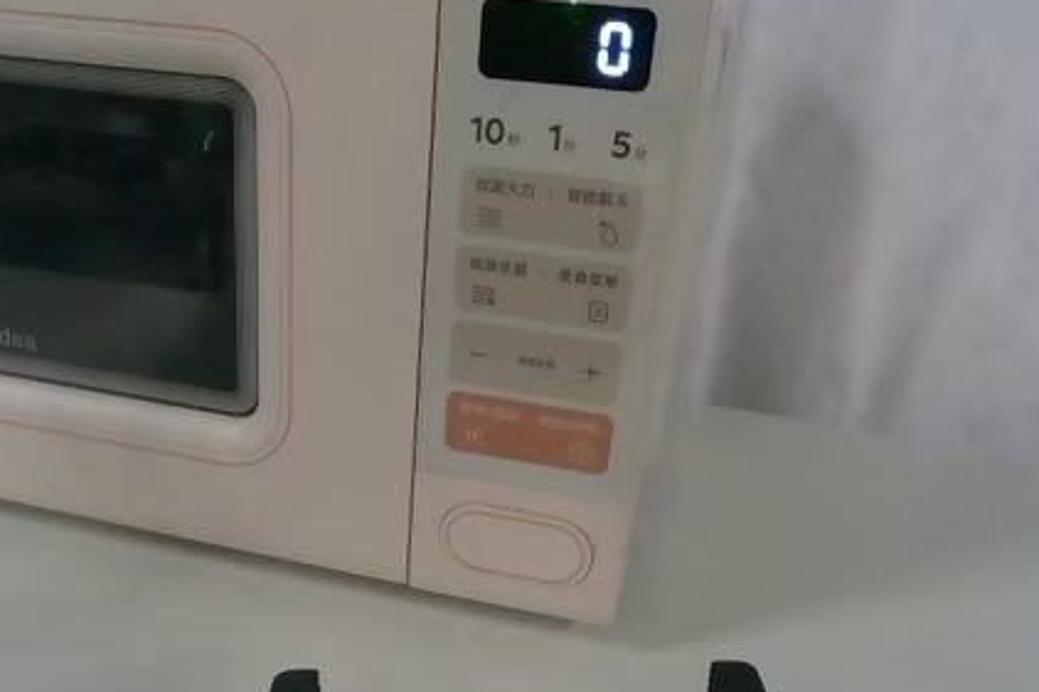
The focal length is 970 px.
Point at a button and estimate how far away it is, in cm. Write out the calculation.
Position in the image: (528, 545)
Edge pixels: (440, 529), (593, 558)
Apparent size = sqrt((593 - 440)^2 + (558 - 529)^2) = 156 px
True size: about 5.7 cm
Distance = focal length * true size / apparent size = 970 * 5.7 / 156 = 35.4 cm
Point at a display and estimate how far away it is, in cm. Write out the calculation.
Position in the image: (582, 45)
Edge pixels: (480, 34), (651, 51)
Apparent size = sqrt((651 - 480)^2 + (51 - 34)^2) = 172 px
True size: about 5.2 cm
Distance = focal length * true size / apparent size = 970 * 5.2 / 172 = 29.3 cm
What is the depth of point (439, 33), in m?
0.30
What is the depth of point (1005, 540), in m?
0.47
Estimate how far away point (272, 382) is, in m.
0.36
